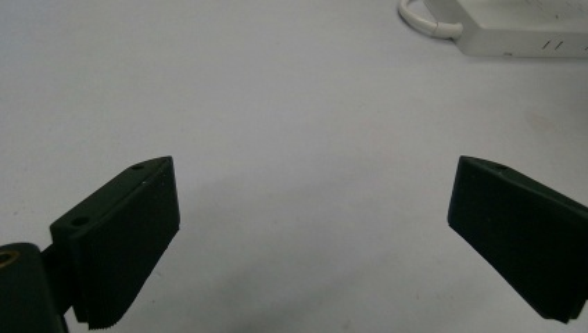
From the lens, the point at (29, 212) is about 12.4 cm away.
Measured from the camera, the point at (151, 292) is 11.3 cm away.
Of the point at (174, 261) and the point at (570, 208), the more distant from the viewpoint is the point at (174, 261).
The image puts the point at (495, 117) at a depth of 20.4 cm.
